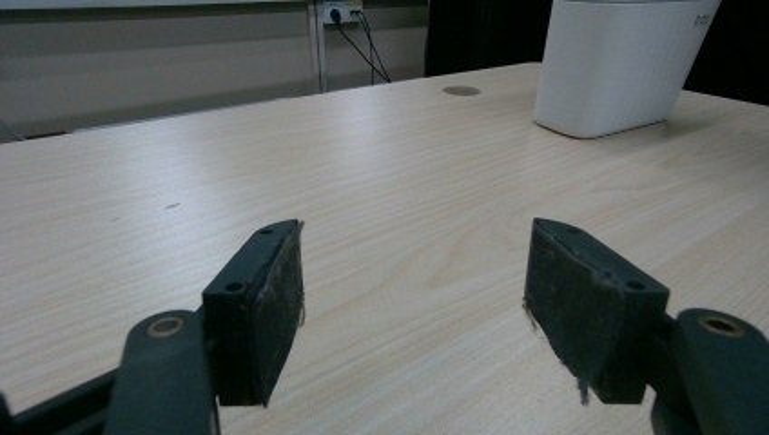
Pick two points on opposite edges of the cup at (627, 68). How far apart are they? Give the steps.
Real size ≈ 14.3 cm
Opposite edges: (541, 68), (690, 68)
Apparent size = 690 − 541 = 149 px
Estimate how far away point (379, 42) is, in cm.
165.7
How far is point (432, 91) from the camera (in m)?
0.50
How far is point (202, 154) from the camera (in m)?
0.32
